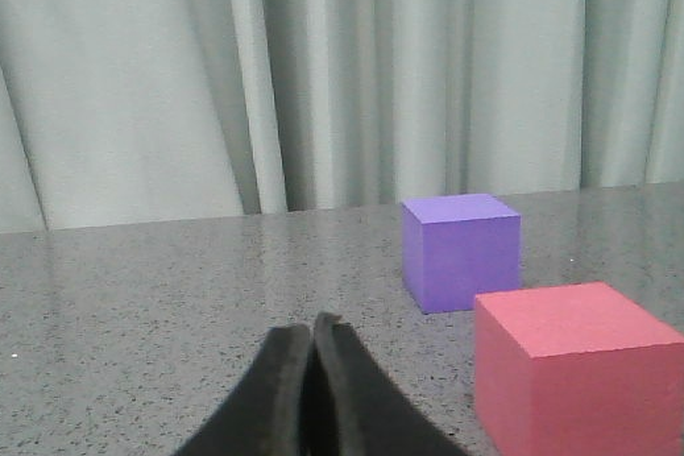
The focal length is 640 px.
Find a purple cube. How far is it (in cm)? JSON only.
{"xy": [460, 239], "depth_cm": 39.5}
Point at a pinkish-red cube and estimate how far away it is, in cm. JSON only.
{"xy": [580, 374], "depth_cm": 23.5}
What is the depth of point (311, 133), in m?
0.67
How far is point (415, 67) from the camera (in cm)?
64.1
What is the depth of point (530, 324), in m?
0.26
